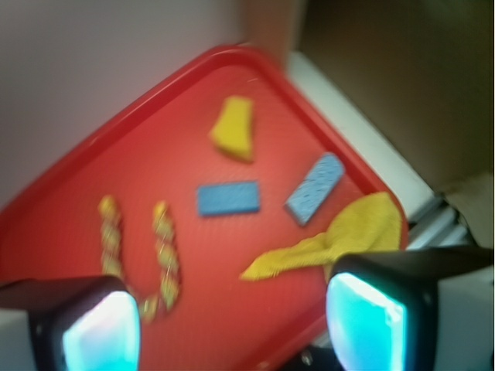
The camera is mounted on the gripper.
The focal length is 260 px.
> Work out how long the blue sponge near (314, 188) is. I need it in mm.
Measured end to end, the blue sponge near (314, 188) is approximately 77 mm.
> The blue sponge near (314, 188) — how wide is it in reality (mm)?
The blue sponge near (314, 188) measures 30 mm across.
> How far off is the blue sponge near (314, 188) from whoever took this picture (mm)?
The distance from the camera to the blue sponge near (314, 188) comes out to 264 mm.
